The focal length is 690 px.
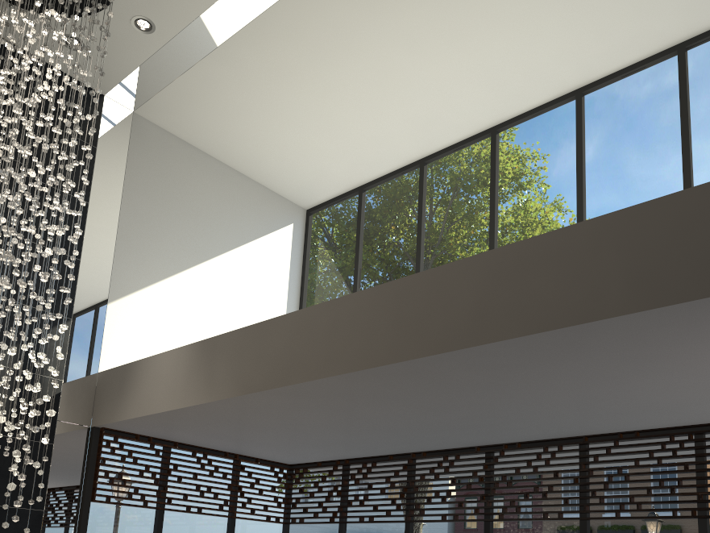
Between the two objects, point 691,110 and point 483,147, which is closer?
point 691,110

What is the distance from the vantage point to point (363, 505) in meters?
6.49

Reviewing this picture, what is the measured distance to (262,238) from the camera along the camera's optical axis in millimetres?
8170

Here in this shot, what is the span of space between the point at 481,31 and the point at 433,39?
39cm

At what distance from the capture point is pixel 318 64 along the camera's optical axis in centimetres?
659

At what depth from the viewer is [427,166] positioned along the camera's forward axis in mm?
7655

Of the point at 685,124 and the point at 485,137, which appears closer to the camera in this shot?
the point at 685,124

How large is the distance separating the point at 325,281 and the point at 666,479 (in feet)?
14.8

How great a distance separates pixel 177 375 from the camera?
531cm

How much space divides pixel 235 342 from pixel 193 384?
53cm

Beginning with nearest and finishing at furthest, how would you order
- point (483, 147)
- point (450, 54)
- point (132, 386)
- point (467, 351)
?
point (467, 351)
point (132, 386)
point (450, 54)
point (483, 147)

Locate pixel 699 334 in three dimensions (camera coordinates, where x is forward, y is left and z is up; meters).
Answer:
(3.14, -1.57, -0.30)

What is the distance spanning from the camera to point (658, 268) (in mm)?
2976

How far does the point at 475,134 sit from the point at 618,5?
1.83 meters

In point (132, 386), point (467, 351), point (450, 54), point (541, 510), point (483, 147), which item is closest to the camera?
point (467, 351)

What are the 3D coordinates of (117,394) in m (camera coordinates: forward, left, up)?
(5.87, 2.02, -1.07)

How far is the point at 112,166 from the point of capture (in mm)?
6986

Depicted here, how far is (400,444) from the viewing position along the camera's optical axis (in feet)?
19.7

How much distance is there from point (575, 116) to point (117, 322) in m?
4.51

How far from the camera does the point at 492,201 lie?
22.4 feet

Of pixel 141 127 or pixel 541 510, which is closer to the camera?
pixel 541 510

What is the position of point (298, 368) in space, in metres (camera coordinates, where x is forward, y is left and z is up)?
(4.36, 0.36, -0.63)

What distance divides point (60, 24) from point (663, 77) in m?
4.95
